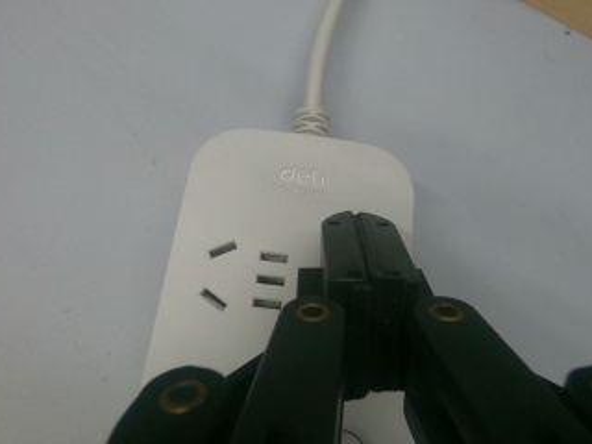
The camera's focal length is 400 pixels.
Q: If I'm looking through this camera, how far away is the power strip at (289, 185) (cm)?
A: 12.0cm.
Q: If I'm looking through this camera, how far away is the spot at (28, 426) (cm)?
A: 12.4cm.
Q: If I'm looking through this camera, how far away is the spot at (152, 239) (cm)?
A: 14.5cm.
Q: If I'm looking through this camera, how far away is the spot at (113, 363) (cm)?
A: 13.1cm.
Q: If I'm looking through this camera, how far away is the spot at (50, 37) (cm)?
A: 17.1cm.
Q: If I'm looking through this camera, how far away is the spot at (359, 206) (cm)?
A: 11.9cm.
